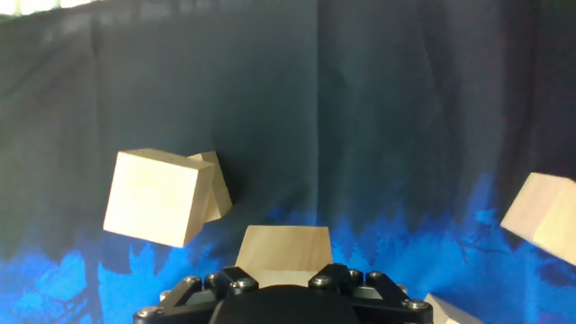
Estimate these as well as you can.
The photo places pixel x=447, y=78 at a depth of 396 millimetres.
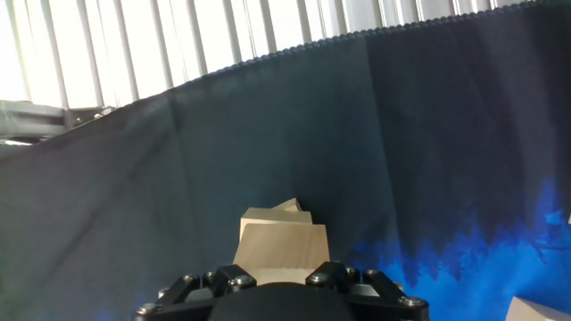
The photo places pixel x=419, y=196 at a depth of 436 millimetres.
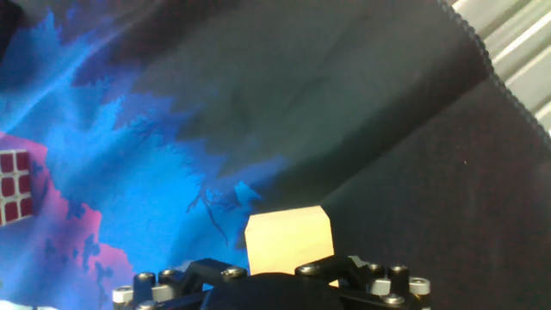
The photo places pixel x=362, y=253 at a depth of 333 millimetres.
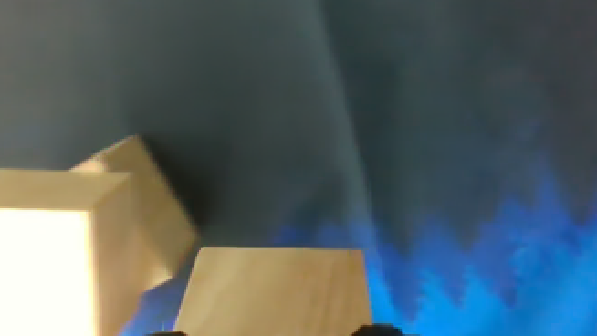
The photo places pixel x=488, y=168 at a depth of 387 millimetres.
